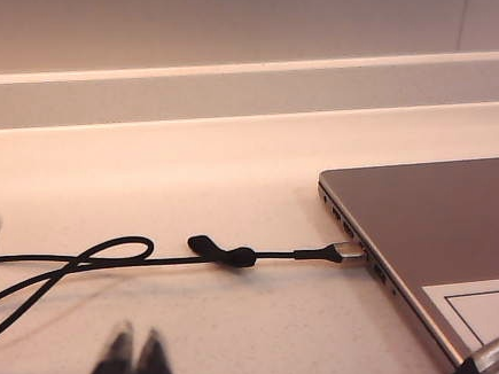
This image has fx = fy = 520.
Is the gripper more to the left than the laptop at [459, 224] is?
Yep
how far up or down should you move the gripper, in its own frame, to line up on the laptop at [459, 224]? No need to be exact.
Down by 5 inches
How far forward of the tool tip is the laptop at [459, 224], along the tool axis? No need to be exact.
7 inches
